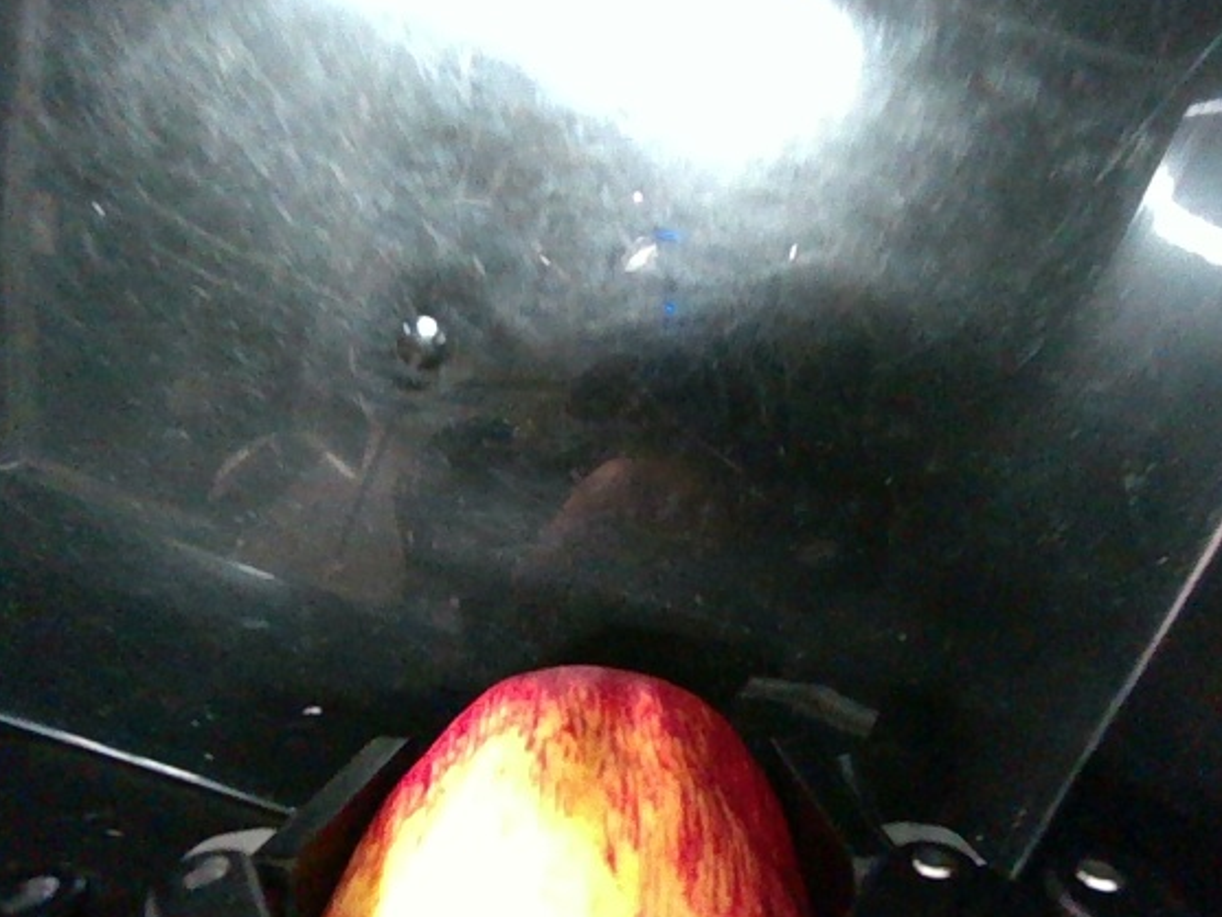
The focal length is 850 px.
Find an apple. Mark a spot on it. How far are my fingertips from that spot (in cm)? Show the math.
Where the fingertips would meet: at (596, 763), depth ≈ 16.4 cm
Apple: at (591, 817), depth ≈ 10.1 cm
Ahead = object depth − fingertip depth = 10.1 − 16.4 = -6.3 cm
Right of the fingertips ≈ 0.3 cm
Down from the fingertips ≈ -1.7 cm
Distance = √(ahead² + right² + down²) = √((-6.3)² + 0.3² + (-1.7)²) = 6.5 cm
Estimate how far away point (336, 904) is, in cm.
11.1
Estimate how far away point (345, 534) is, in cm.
16.4
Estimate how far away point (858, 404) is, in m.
0.15
